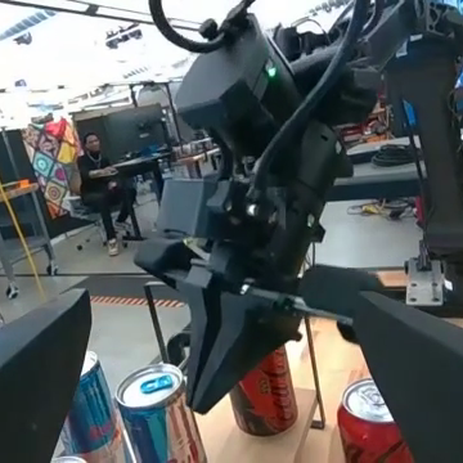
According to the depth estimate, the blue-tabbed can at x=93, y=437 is 35.6 cm from the camera.
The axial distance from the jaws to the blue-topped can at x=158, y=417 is 13.2 cm.
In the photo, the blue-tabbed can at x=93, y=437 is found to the left of the gripper.
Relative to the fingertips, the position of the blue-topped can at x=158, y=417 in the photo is lower.
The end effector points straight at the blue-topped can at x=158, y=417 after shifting 3.0 cm left and 16.2 cm down.
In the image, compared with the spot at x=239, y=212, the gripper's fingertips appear lower.
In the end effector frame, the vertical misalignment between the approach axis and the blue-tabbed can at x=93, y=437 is 23.0 cm down.
